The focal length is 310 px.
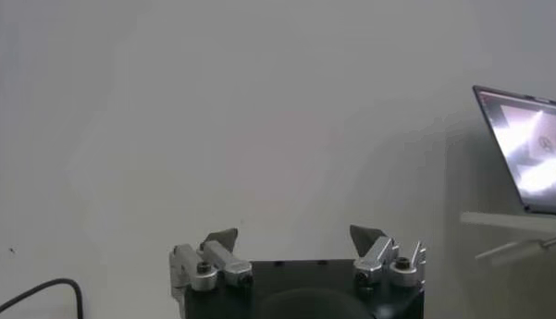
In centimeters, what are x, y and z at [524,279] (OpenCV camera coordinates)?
(50.7, 24.7, 59.9)

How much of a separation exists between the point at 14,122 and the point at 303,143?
1.489 feet

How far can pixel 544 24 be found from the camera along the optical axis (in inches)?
27.63

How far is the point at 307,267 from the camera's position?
0.159 meters

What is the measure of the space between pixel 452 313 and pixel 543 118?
41.5 centimetres

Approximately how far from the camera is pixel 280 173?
536mm

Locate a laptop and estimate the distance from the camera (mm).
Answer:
(534, 150), 518 mm

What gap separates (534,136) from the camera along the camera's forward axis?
1.759 feet

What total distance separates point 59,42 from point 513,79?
35.04 inches

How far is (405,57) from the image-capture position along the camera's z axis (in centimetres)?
61.4

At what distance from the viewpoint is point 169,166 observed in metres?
0.502

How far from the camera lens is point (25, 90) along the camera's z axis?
0.478m

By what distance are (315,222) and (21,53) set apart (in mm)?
541

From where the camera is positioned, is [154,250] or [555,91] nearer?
[154,250]

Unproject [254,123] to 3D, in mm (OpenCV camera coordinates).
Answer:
(-40, -63, 537)

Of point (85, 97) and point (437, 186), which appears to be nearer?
point (85, 97)

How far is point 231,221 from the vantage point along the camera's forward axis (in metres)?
0.510

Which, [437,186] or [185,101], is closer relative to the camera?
[185,101]
